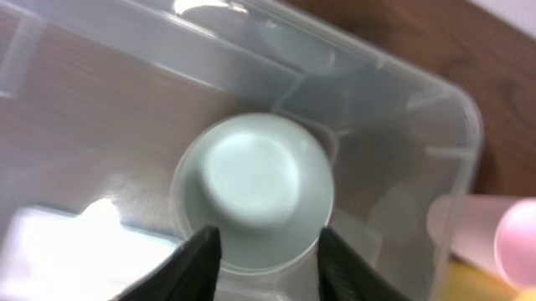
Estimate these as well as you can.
which closer to hand, the white bowl at (252, 185) or the container at (127, 71): the white bowl
